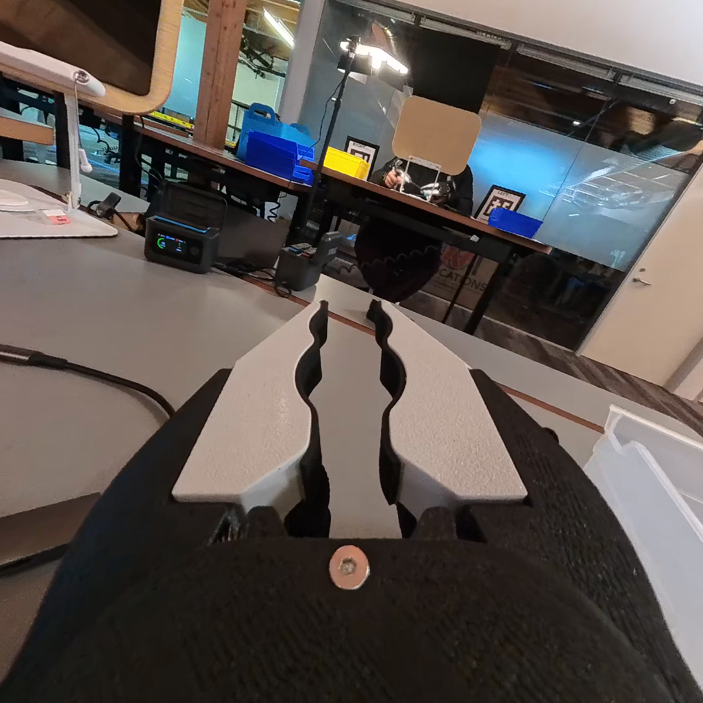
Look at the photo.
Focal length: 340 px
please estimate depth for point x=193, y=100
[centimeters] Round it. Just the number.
360
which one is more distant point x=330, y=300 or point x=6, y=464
point x=330, y=300
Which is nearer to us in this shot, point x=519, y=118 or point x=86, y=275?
point x=86, y=275
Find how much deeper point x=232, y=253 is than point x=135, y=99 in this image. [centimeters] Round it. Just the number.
17
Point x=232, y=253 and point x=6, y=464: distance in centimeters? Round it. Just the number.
44
